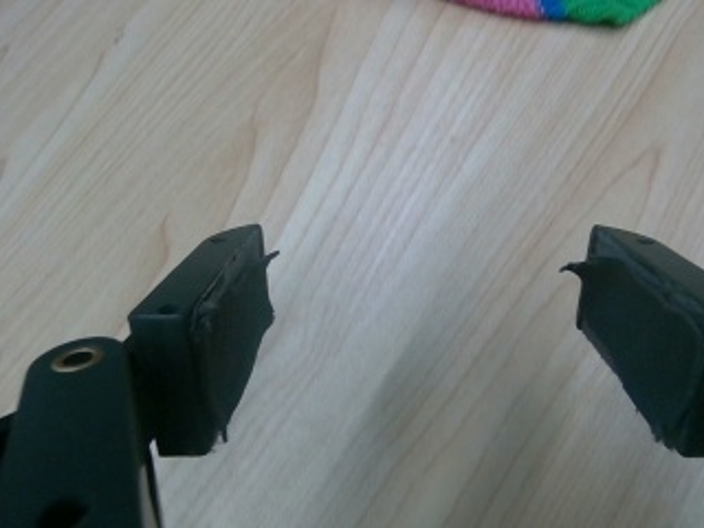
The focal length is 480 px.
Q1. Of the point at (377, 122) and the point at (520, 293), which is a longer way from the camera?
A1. The point at (377, 122)

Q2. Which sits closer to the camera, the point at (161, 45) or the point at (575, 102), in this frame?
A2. The point at (575, 102)

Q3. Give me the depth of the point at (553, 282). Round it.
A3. 0.13 m

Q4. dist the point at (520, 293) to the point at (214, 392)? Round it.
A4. 0.09 m

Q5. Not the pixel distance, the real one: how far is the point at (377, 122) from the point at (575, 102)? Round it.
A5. 0.07 m

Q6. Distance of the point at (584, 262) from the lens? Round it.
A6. 0.10 m

